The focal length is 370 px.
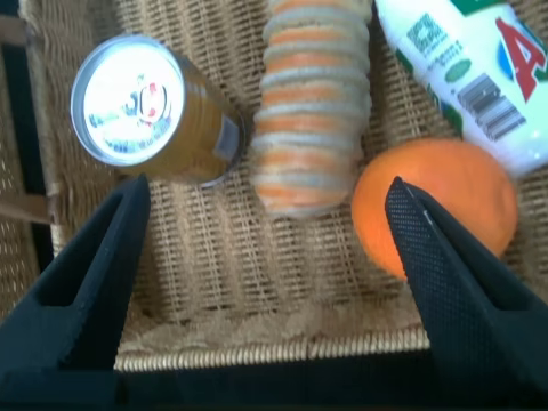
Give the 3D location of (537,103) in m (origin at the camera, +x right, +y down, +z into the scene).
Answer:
(0.117, -0.046, 0.176)

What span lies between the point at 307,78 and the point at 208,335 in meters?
0.154

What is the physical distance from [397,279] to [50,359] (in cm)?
20.5

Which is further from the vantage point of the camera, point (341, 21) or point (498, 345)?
point (341, 21)

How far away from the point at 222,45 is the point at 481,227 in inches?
7.65

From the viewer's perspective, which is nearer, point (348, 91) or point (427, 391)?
point (348, 91)

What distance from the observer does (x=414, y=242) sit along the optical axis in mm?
111

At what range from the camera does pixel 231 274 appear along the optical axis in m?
0.249

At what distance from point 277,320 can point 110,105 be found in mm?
150

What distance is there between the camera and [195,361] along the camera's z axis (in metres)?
0.183

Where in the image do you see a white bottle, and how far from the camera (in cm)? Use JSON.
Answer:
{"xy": [499, 74], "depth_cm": 18.0}

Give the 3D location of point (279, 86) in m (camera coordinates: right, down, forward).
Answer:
(0.002, -0.066, 0.208)

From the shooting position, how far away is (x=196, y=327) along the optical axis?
23.6 centimetres

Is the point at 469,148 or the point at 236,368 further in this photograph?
the point at 236,368

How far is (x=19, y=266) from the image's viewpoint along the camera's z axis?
0.259m

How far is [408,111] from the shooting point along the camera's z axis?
0.769 feet

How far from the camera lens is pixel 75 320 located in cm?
7.1

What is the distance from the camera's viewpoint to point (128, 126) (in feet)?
0.544
